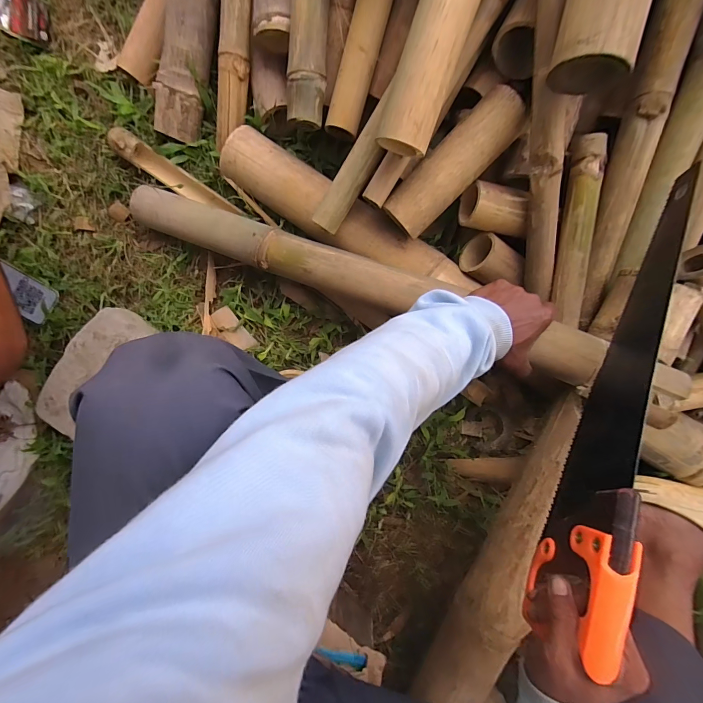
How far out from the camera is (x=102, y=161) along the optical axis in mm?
586

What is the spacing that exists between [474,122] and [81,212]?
64.9 centimetres

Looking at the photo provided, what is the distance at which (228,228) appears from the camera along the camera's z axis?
51.8 centimetres

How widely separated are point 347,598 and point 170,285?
0.61 m

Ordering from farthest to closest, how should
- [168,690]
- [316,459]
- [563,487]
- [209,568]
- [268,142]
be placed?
[268,142]
[563,487]
[316,459]
[209,568]
[168,690]

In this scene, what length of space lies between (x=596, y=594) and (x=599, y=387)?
0.20m

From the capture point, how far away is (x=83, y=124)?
0.59 m

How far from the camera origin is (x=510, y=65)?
1.494ft

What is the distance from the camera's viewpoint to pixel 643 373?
0.34 m

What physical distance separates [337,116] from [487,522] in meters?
0.65

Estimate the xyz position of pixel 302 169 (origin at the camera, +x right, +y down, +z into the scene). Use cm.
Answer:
(-7.3, -26.7, 52.0)

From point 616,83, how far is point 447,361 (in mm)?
479

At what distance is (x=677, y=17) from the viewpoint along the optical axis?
15.22 inches

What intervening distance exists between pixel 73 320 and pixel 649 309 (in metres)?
0.83

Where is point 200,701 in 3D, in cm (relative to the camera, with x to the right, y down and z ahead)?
(-4.5, 10.3, 10.2)

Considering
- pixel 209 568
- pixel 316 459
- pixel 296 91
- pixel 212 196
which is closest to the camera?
pixel 209 568

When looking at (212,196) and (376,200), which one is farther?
(212,196)

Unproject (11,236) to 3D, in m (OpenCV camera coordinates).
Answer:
(-0.605, -0.204, 0.612)

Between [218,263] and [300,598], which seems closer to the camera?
[300,598]

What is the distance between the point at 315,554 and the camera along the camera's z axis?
0.15 metres

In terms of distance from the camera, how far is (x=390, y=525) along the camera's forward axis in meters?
0.62

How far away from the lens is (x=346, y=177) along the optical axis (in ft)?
1.53

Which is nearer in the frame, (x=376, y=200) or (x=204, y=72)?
(x=376, y=200)
